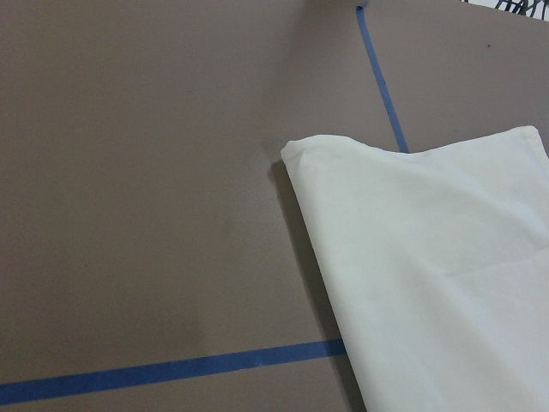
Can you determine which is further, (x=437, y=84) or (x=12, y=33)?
(x=437, y=84)

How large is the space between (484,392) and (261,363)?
0.514 feet

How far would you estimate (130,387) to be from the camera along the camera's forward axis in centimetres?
21.8

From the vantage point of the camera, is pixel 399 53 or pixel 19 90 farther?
pixel 399 53

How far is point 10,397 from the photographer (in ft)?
0.655

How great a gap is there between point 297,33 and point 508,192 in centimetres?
25.6

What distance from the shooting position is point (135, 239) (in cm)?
25.3

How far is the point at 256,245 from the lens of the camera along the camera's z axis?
277mm

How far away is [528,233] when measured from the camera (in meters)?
0.367

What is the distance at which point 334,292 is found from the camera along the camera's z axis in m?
0.275

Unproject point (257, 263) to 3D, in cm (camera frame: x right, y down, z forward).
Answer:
(-1.2, 3.7, 27.2)

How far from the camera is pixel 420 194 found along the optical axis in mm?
348

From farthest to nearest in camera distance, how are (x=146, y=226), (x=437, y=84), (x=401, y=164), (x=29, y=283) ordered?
(x=437, y=84) → (x=401, y=164) → (x=146, y=226) → (x=29, y=283)

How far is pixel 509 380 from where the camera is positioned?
281mm

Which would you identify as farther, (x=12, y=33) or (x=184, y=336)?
(x=12, y=33)

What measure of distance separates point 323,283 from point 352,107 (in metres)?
0.174

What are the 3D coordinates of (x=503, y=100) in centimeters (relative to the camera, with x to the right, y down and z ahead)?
(26.1, -12.2, 45.3)

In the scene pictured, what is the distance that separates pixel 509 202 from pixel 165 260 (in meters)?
0.322

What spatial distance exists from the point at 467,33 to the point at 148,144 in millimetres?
424

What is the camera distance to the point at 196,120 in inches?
12.13

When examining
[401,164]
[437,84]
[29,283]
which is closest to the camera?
[29,283]

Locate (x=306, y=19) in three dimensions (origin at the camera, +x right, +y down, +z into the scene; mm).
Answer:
(32, -192, 405)

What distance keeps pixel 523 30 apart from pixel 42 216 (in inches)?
24.44
